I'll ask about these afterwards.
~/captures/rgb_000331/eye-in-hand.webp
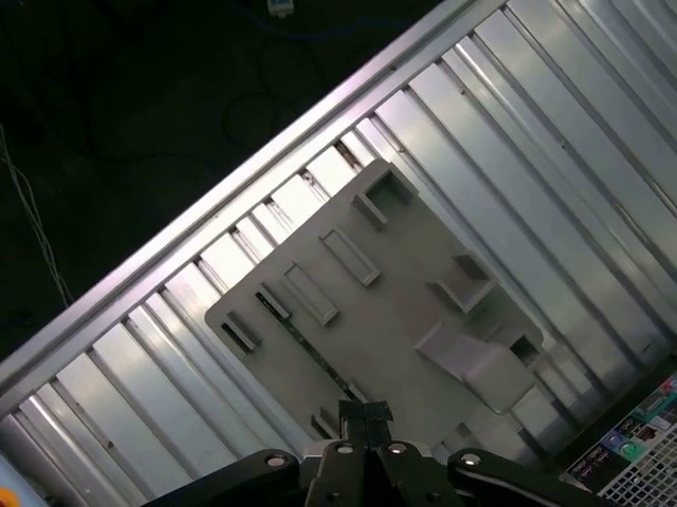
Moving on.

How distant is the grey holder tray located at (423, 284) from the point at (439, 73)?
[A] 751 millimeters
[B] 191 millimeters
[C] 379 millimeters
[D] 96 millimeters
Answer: [B] 191 millimeters
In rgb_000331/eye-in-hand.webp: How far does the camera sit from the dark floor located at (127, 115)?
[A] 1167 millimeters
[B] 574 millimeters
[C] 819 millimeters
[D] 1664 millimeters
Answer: [A] 1167 millimeters
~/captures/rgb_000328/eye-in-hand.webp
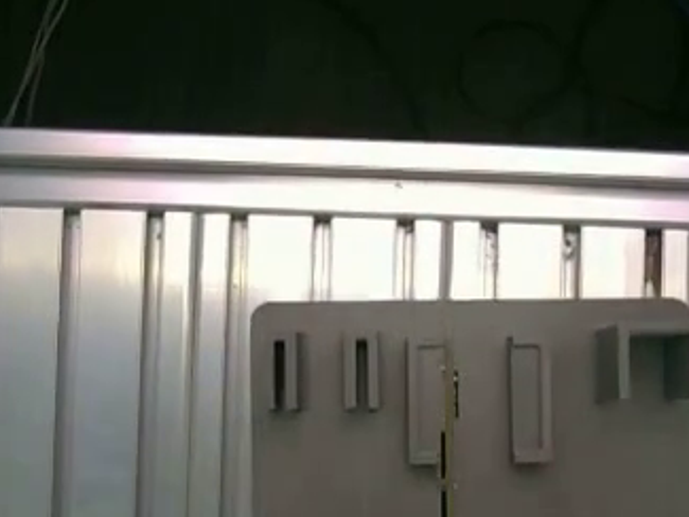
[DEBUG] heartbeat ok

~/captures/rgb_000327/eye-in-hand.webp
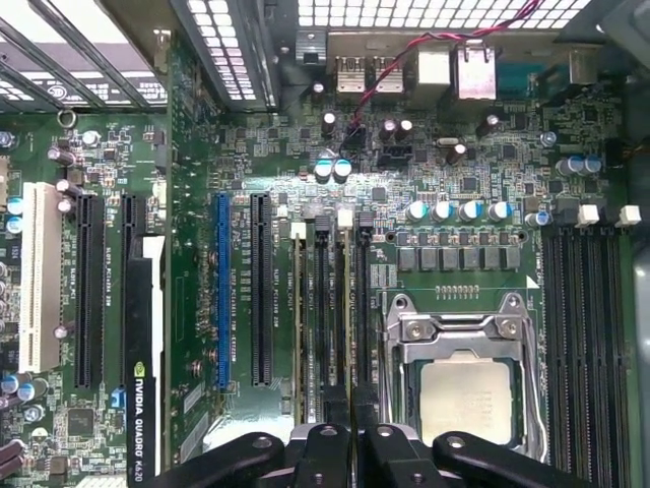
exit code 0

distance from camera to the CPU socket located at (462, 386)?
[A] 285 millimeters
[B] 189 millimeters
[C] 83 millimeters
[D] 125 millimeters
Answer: [B] 189 millimeters
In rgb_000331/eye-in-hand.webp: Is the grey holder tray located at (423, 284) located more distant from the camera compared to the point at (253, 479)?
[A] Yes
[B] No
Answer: [A] Yes
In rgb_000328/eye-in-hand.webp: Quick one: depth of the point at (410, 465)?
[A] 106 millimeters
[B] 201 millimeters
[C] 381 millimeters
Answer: [C] 381 millimeters
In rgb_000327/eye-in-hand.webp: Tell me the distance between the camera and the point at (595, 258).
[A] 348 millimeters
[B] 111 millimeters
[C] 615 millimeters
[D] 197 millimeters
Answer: [D] 197 millimeters
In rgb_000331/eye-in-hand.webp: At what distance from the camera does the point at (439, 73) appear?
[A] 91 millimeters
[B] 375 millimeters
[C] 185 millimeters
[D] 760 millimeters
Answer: [B] 375 millimeters
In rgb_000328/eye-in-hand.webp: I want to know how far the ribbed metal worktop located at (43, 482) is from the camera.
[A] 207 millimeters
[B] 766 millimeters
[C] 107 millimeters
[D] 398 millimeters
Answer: [D] 398 millimeters
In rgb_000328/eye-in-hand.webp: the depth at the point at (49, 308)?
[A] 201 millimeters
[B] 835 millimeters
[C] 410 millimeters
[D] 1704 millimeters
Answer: [C] 410 millimeters
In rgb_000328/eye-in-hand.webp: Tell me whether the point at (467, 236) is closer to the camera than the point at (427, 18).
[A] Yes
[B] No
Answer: [A] Yes
